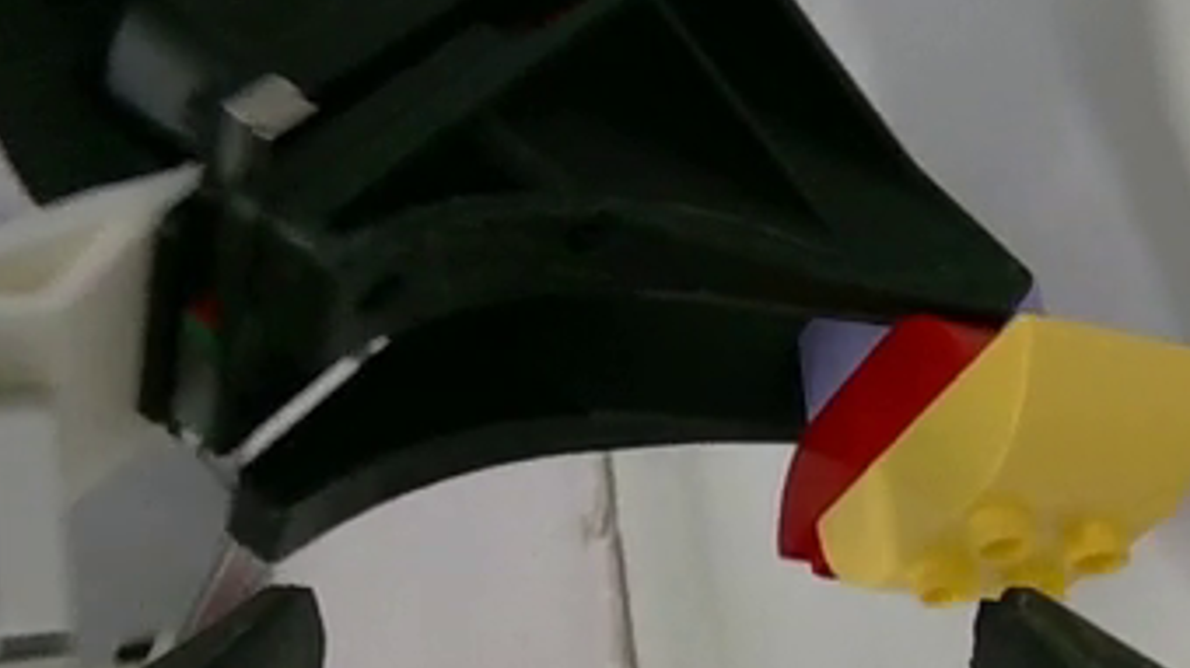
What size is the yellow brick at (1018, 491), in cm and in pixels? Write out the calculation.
Real span ≈ 5.0 cm
Edges: (919, 592), (1166, 344)
Apparent span = sqrt((1166 - 919)^2 + (592 - 344)^2) = 350 px
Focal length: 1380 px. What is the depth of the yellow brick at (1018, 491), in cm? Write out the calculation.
Depth = focal length * real span / apparent span = 1380 * 5.0 / 350 = 19.7 cm
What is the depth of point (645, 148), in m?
0.206
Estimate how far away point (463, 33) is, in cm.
18.7
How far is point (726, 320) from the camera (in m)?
0.245
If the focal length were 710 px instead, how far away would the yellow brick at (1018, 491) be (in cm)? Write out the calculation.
Depth = focal length * real span / apparent span = 710 * 5.0 / 350 = 10.1 cm
